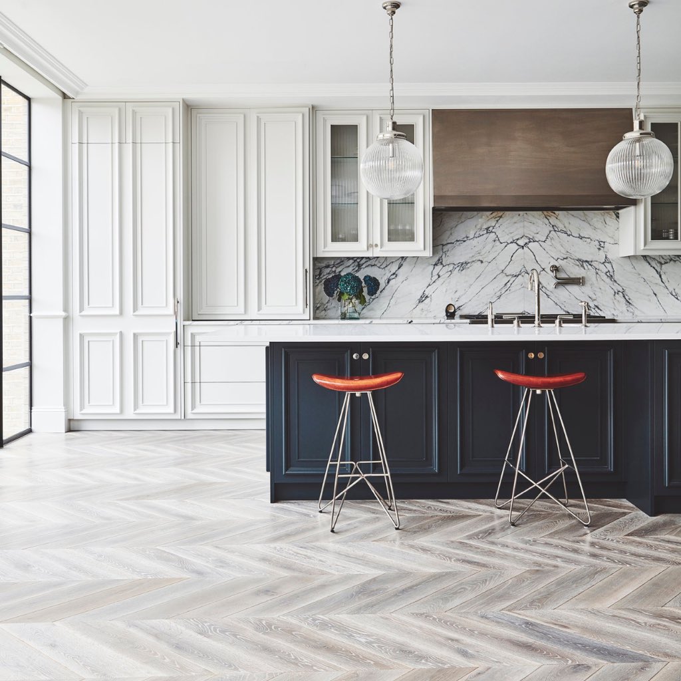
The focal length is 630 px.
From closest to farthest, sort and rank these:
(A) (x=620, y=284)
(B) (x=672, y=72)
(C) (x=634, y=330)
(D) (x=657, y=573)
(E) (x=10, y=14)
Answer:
(D) (x=657, y=573) < (C) (x=634, y=330) < (E) (x=10, y=14) < (B) (x=672, y=72) < (A) (x=620, y=284)

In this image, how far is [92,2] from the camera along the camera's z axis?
11.7 ft

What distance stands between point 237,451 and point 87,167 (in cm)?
257

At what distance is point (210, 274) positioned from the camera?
5.13 metres

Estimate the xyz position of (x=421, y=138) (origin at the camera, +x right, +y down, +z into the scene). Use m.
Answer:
(0.67, -1.66, 5.15)

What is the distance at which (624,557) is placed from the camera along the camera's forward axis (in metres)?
2.53

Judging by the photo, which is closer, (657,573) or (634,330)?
(657,573)

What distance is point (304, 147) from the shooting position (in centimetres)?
510

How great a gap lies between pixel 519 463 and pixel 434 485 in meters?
0.45

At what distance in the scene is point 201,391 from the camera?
507 cm

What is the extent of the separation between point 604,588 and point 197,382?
3552 mm

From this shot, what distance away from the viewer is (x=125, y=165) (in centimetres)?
497

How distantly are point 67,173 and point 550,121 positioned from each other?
3901mm

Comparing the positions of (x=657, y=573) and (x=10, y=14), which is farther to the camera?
(x=10, y=14)

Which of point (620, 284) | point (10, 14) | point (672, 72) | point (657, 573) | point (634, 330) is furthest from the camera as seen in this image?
point (620, 284)

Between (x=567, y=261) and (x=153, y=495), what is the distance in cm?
403

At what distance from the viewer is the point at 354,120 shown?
203 inches

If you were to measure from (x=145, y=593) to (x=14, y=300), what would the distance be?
3292 millimetres

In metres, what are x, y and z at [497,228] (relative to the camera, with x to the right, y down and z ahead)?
(1.40, -1.00, 5.55)

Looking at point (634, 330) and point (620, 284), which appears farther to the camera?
point (620, 284)

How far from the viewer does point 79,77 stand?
4703 millimetres

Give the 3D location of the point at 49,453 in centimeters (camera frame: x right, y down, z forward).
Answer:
(-201, 78, 433)

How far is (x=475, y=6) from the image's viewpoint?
11.9ft
